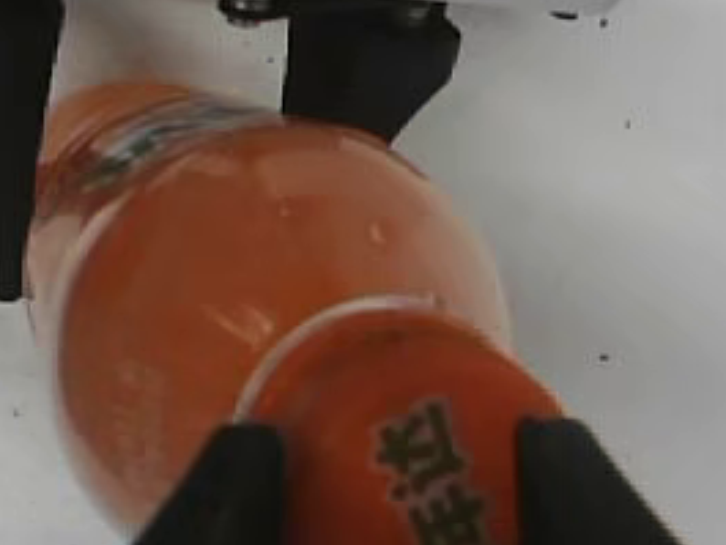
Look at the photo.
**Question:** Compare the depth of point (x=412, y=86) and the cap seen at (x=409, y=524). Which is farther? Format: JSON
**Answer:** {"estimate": "point (x=412, y=86)"}

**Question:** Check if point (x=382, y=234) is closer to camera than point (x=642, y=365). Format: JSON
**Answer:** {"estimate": true}

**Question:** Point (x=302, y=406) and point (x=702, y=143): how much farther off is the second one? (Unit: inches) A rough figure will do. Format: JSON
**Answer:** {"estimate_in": 11}

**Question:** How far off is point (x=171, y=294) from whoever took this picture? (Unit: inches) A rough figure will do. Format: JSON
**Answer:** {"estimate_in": 6}

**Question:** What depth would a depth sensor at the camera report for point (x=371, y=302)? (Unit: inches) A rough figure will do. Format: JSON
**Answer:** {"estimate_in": 6}

